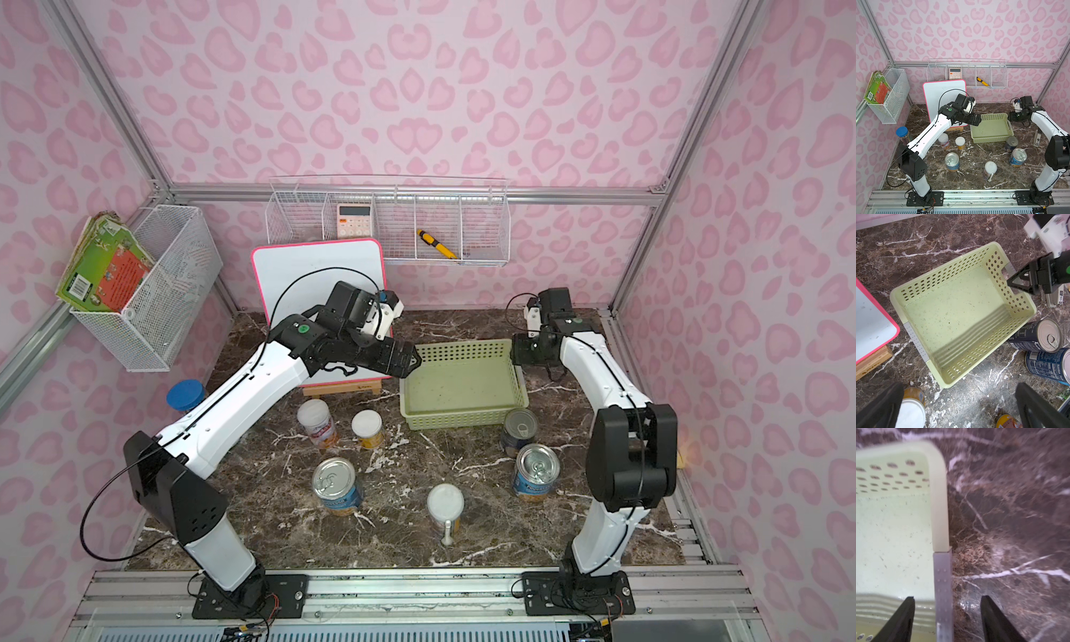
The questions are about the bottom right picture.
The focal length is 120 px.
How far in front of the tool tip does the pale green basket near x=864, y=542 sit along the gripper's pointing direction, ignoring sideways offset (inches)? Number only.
3.8
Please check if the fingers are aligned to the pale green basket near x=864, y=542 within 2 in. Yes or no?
no
